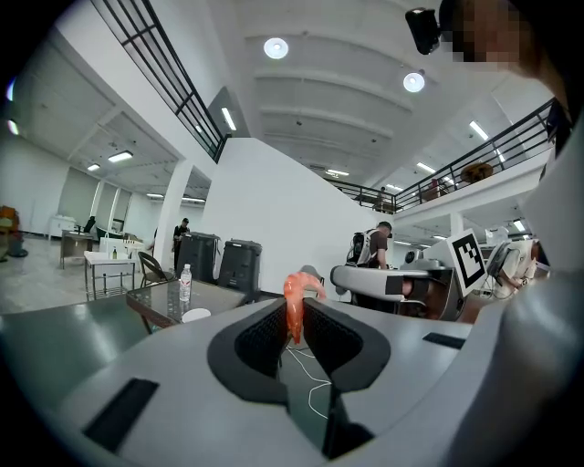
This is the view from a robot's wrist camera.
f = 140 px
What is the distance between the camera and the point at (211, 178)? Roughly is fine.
Approximately 274 centimetres.
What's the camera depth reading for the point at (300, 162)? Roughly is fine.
695 centimetres or so.
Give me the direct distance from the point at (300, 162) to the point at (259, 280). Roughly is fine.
Just about 653 centimetres.
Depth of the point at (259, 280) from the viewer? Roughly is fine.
That's 256 centimetres.
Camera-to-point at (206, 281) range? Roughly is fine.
Roughly 198 centimetres from the viewpoint.
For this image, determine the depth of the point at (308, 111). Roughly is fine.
Looks like 401 centimetres.
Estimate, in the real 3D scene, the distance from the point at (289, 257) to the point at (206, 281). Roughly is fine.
Somewhere around 154 centimetres.
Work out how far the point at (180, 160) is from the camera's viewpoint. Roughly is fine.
It's roughly 189 centimetres from the lens.
